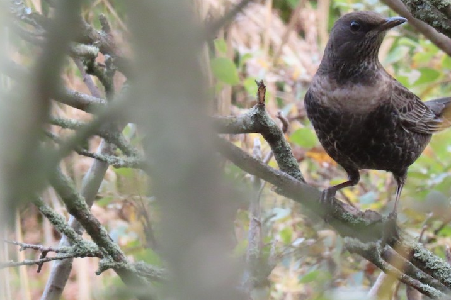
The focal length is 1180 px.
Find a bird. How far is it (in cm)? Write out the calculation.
Location: (370, 105)
Opposite edges: (342, 17), (396, 214)
Apparent size = sqrt((396 - 342)^2 + (214 - 17)^2) = 204 px
Real size: about 18.7 cm
Depth = focal length * real size / apparent size = 1180 * 18.7 / 204 = 108.2 cm
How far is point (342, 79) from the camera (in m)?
1.072
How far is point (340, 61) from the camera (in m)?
1.079
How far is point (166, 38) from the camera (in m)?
0.476
